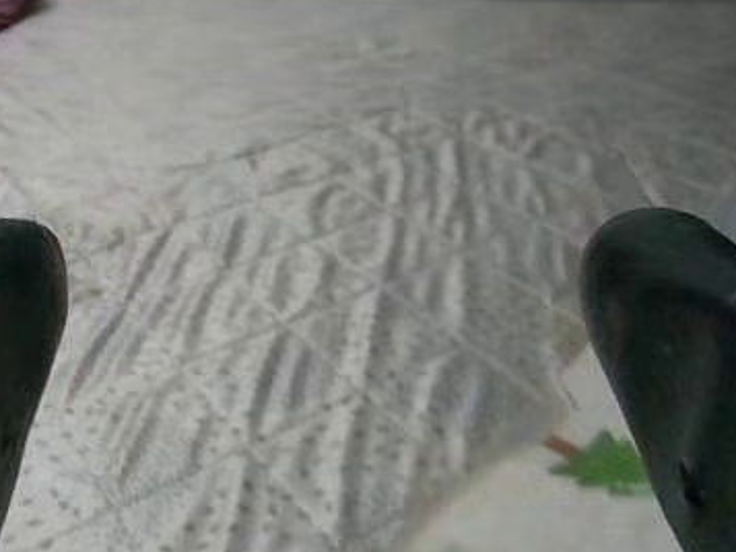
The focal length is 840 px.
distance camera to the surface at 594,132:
1.005 metres
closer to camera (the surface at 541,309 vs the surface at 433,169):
the surface at 541,309
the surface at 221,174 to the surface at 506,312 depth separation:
0.178 metres
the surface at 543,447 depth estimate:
0.425 metres
